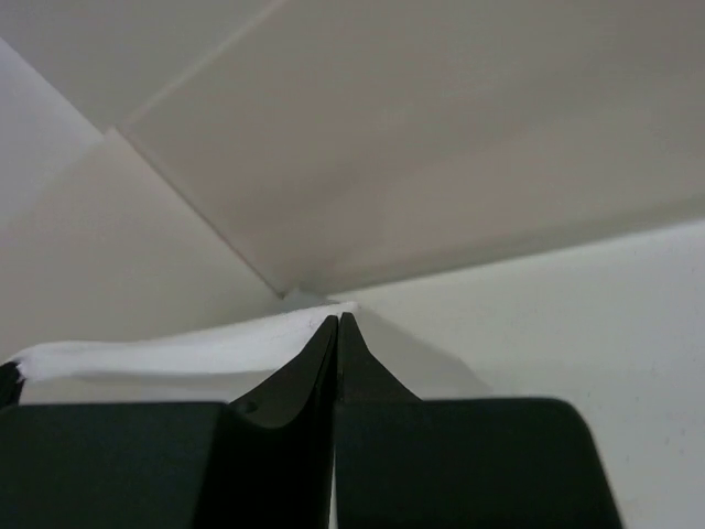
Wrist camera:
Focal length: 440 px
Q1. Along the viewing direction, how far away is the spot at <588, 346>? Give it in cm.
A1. roughly 58.4 centimetres

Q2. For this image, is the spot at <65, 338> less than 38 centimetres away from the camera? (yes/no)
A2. no

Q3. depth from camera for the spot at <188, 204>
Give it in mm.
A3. roughly 1003 millimetres

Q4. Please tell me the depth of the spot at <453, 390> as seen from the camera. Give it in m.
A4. roughly 0.653 metres

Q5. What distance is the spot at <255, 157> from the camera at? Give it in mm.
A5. roughly 826 millimetres

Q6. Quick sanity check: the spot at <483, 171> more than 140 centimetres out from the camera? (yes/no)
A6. no

